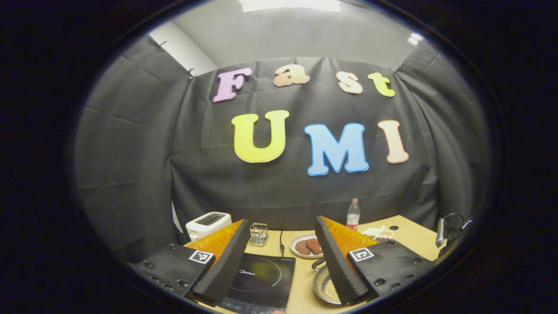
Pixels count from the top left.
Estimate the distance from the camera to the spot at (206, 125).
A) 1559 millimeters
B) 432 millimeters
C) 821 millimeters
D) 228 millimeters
C)
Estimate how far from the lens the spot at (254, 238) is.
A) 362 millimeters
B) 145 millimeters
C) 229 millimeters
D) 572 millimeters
D)
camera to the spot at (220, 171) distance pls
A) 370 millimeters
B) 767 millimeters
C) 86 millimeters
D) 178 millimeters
B)
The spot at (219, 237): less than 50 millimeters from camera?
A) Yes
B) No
B)
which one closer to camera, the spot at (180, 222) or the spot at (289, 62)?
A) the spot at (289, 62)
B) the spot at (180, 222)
B)
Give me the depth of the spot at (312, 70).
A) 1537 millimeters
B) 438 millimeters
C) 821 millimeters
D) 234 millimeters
C)
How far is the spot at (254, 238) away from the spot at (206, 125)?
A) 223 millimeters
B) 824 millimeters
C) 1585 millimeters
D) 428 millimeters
B)
